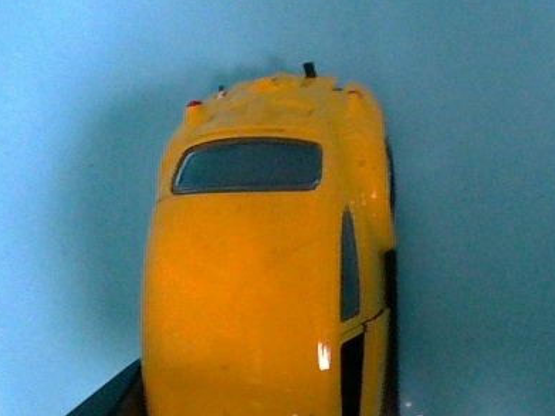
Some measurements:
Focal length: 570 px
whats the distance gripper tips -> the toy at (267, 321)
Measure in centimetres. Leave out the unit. 2.8
